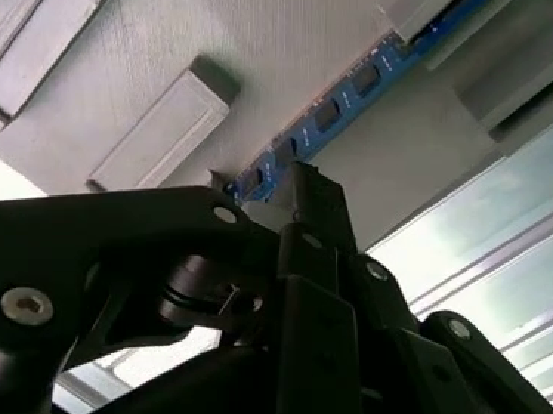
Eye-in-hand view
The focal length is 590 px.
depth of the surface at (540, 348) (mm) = 246
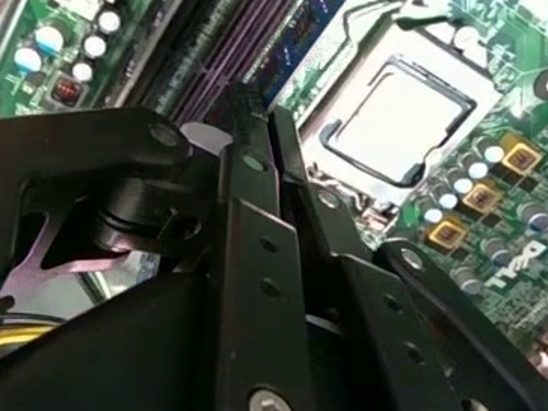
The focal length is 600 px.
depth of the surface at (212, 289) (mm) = 87
